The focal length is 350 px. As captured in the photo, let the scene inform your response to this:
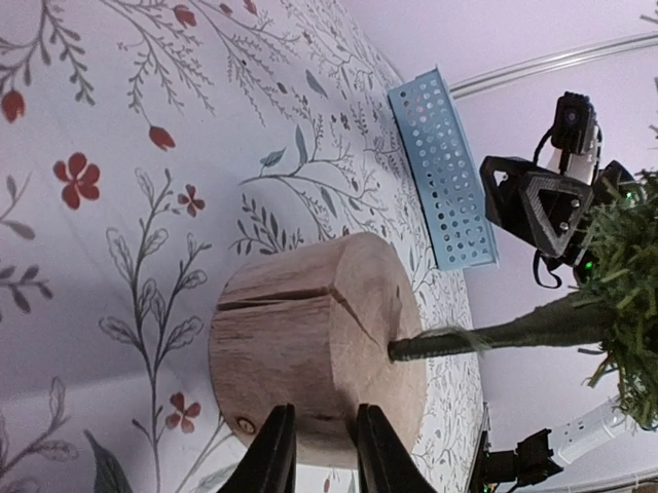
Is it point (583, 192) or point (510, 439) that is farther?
point (510, 439)

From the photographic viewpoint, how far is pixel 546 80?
25.71 inches

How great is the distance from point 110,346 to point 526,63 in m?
0.890

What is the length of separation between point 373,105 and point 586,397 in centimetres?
77.4

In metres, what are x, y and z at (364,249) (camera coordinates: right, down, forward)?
(0.014, 0.003, 0.125)

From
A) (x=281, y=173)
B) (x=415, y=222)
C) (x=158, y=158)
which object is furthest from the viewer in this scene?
(x=415, y=222)

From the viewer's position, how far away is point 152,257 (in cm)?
10.3

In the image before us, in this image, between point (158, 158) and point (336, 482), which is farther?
point (336, 482)

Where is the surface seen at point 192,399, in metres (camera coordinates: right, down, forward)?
(-0.044, 0.052, 0.102)

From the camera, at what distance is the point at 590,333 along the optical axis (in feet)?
0.287

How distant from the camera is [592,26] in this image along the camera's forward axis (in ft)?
1.628

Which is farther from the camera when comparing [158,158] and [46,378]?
[158,158]

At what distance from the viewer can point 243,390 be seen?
0.105m

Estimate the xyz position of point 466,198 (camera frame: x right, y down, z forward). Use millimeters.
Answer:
(184, -57, 434)

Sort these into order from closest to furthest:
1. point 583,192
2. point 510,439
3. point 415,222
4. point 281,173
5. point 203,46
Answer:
point 203,46 < point 281,173 < point 583,192 < point 415,222 < point 510,439

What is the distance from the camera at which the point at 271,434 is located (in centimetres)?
7.4

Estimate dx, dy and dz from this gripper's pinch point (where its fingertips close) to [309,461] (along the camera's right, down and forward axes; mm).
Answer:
(-6, 24, 11)

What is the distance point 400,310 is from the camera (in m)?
0.141

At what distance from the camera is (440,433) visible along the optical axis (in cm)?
33.4

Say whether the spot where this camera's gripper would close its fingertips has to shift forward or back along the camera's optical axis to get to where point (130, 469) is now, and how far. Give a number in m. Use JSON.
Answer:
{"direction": "back", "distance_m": 0.019}

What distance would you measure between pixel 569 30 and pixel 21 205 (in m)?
0.860

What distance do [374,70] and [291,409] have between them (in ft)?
1.516

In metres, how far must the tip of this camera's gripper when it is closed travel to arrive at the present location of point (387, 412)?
0.029

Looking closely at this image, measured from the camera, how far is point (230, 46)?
6.47 inches

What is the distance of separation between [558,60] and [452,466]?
844mm

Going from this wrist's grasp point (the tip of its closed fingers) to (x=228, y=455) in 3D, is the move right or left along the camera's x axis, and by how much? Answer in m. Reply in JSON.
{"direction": "left", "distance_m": 0.035}

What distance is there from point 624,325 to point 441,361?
330mm
